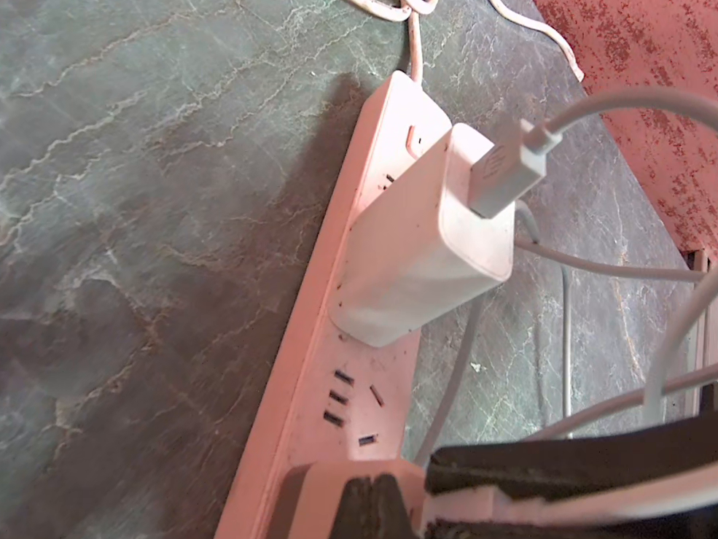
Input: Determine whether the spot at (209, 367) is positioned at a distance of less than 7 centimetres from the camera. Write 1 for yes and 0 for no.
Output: 0
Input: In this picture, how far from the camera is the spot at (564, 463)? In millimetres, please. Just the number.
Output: 90
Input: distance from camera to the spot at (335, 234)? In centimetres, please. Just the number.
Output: 18.8
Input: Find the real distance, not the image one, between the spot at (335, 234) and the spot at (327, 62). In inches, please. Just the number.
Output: 4.2
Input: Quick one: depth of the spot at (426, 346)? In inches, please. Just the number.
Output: 9.1
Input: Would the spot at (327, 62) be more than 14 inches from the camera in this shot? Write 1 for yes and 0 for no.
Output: 0
